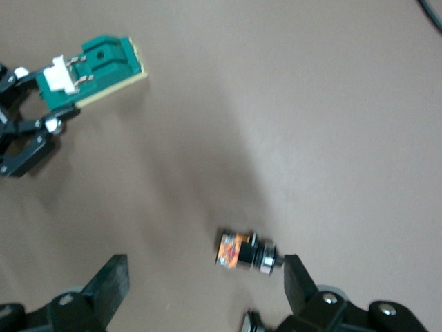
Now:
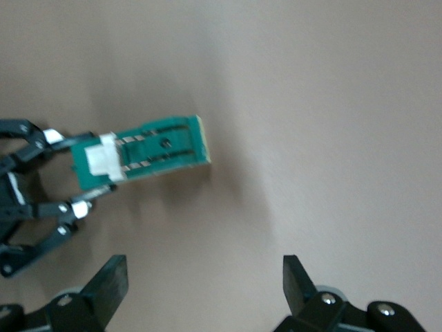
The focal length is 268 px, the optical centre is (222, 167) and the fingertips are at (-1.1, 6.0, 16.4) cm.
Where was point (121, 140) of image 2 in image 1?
[70, 61]
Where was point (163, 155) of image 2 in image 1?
[100, 65]
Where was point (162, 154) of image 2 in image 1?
[99, 64]
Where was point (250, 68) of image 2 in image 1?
out of view
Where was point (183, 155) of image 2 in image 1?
[116, 62]
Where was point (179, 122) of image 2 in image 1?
[110, 39]
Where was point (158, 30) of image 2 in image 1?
out of view
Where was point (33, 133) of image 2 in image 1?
[6, 73]
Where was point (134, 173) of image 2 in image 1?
[85, 87]
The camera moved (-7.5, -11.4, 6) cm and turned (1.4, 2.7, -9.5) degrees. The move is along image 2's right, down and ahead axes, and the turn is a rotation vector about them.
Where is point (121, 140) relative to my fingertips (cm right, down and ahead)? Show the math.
In image 1: (70, 61)
Lens distortion: small
With the camera's turn undone = (70, 61) rotated by (-1.4, -2.7, 9.5) degrees = (74, 41)
Parallax in y = 41 - 140 = -99 px
Pixels from centre = 41 - 167 = -126 px
Depth = (focal length * move down - pixels from centre * move ahead) / parallax = (268 * (-11.4) - (-126) * 6) / (-99) = (-3055.2 - (-756)) / (-99) = -2299.2 / (-99) = 23.2 cm
Right of the camera = (x - centre x) * depth / focal length = (121 - 222) * 23.2 / 268 = -8.7 cm
Down from the camera = (y - centre y) * depth / focal length = (140 - 167) * 23.2 / 268 = -2.3 cm
Offset = (right, down, depth) - fingertips = (-8.7, -2.3, 23.2) - (-1.1, 6.0, 16.4) = (-7.6, -8.3, 6.8) cm
Between the fingers? no
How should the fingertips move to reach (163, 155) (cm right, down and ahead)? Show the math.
In image 1: (100, 65)
Lens distortion: small
With the camera's turn undone = (100, 65) rotated by (-1.4, -2.7, 9.5) degrees = (104, 50)
Parallax in y = 50 - 155 = -105 px
Pixels from centre = 50 - 167 = -117 px
Depth = (focal length * move down - pixels from centre * move ahead) / parallax = (268 * (-11.4) - (-117) * 6) / (-105) = (-3055.2 - (-702)) / (-105) = -2353.2 / (-105) = 22.4 cm
Right of the camera = (x - centre x) * depth / focal length = (163 - 222) * 22.4 / 268 = -4.9 cm
Down from the camera = (y - centre y) * depth / focal length = (155 - 167) * 22.4 / 268 = -1.0 cm
Offset = (right, down, depth) - fingertips = (-4.9, -1.0, 22.4) - (-1.1, 6.0, 16.4) = (-3.8, -7.0, 6.0) cm
Between the fingers? no
